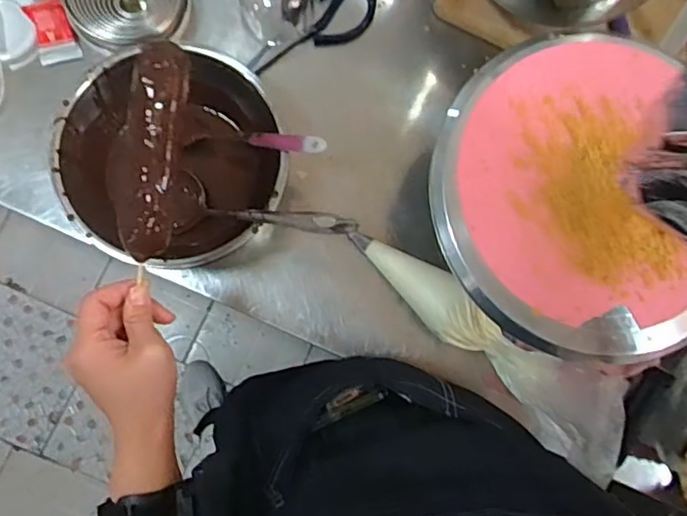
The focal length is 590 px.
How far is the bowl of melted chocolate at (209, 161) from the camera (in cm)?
58.7
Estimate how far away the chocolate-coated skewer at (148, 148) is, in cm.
41.9
